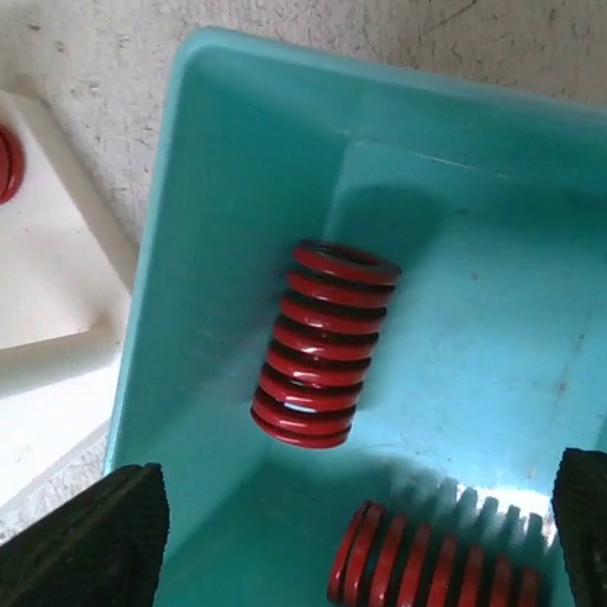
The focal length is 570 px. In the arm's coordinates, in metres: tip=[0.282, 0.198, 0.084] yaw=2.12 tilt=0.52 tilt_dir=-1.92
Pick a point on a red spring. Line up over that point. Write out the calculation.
Red spring: pixel (326, 334)
Spot straight below the gripper: (440, 387)
Offset right in the image ~ -0.023 m
Offset up in the image ~ 0.018 m
Image right, in the arm's axes = (cos(yaw), sin(yaw)) = (cos(2.12), sin(2.12)) = (-0.522, 0.853)
Image up, in the arm's axes = (-sin(yaw), cos(yaw)) = (-0.853, -0.522)
Move = offset right * image right + offset up * image up = -0.023 * (-0.522, 0.853) + 0.018 * (-0.853, -0.522) = (-0.003, -0.029) m
New position = tip + move = (0.282, 0.198) + (-0.003, -0.029) = (0.279, 0.169) m
Length of the move = sqrt((-0.003)**2 + (-0.029)**2) = 0.029 m
Already lined up (within 0.02 m)? 0.029 >= 0.02, so no
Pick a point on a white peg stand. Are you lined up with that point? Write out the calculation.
White peg stand: pixel (8, 298)
Spot straight below the gripper: (440, 387)
Offset right in the image ~ -0.160 m
Offset up in the image ~ 0.023 m
Image right, in the arm's axes = (cos(yaw), sin(yaw)) = (cos(2.12), sin(2.12)) = (-0.522, 0.853)
Image up, in the arm's axes = (-sin(yaw), cos(yaw)) = (-0.853, -0.522)
Move = offset right * image right + offset up * image up = -0.160 * (-0.522, 0.853) + 0.023 * (-0.853, -0.522) = (0.064, -0.148) m
New position = tip + move = (0.282, 0.198) + (0.064, -0.148) = (0.346, 0.050) m
Length of the move = sqrt(0.064**2 + (-0.148)**2) = 0.161 m
Lined up (within 0.02 m)? 0.161 >= 0.02, so no
